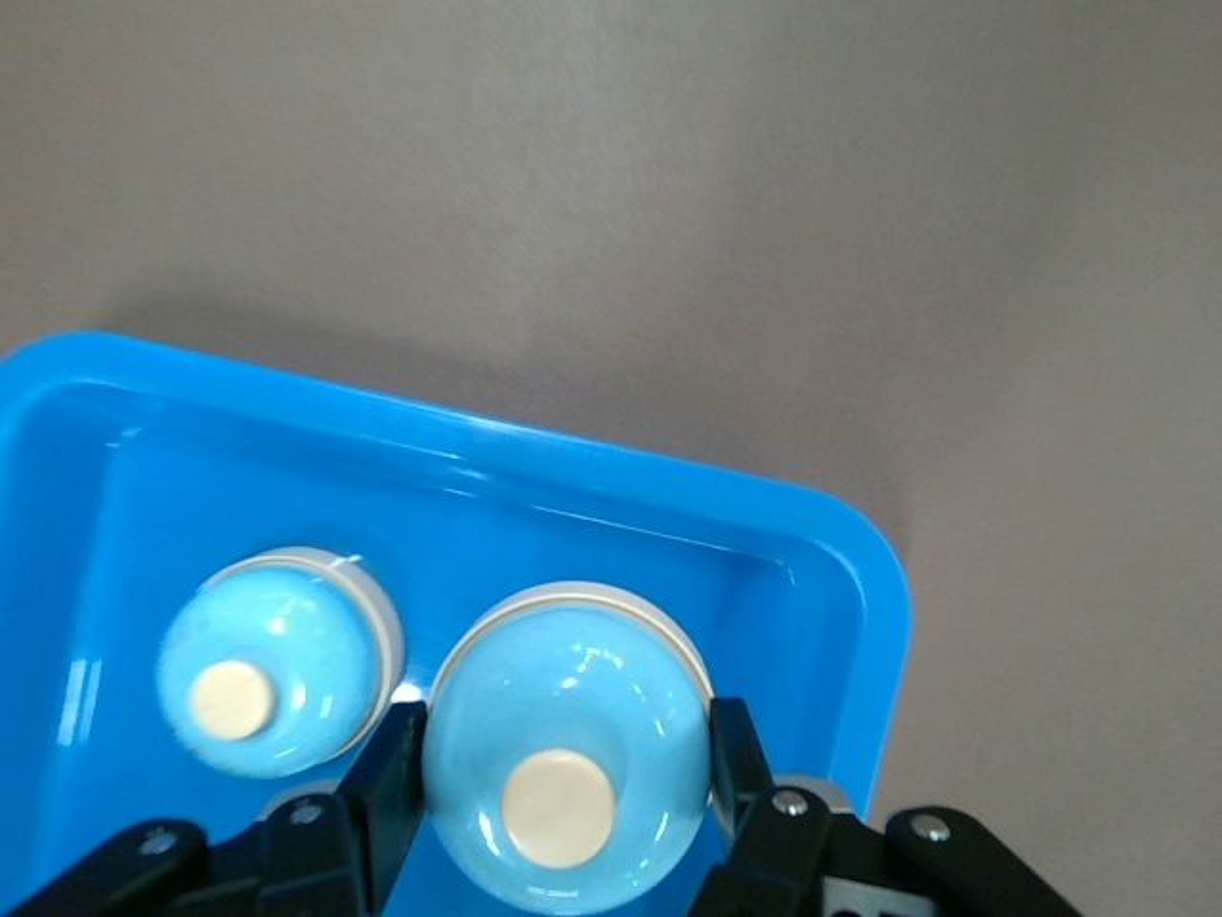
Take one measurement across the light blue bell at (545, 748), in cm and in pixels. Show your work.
Real size ≈ 5.3 cm
Opposite edges: (424, 746), (709, 752)
Size in the image = √((709 - 424)² + (752 - 746)²) = 285 px
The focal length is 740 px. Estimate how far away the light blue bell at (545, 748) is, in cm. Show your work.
Depth = focal length · real size / size in the image = 740 · 5.3 / 285 = 13.8 cm
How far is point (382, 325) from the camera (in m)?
0.228
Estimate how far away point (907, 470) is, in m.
0.233
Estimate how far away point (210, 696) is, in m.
0.185
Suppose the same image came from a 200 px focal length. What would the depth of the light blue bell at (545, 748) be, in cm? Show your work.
Depth = focal length · real size / size in the image = 200 · 5.3 / 285 = 3.7 cm
